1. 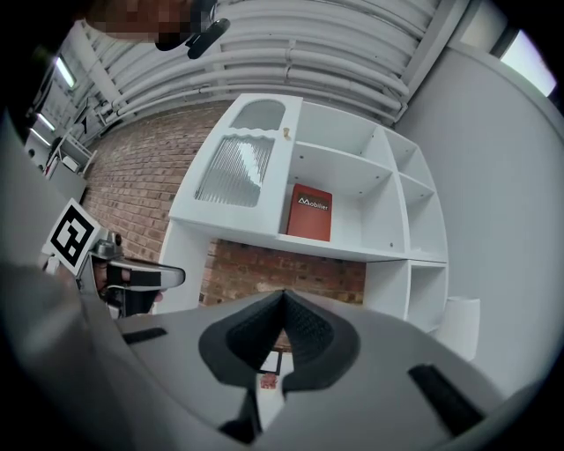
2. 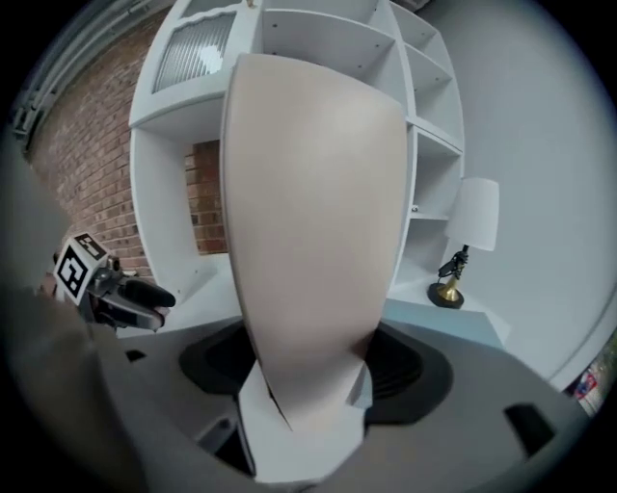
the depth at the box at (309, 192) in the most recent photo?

around 40 millimeters

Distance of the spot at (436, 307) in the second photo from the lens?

around 277 millimeters

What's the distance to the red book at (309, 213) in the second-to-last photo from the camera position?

around 515 millimeters

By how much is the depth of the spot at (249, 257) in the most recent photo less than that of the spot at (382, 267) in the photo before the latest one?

388 millimeters

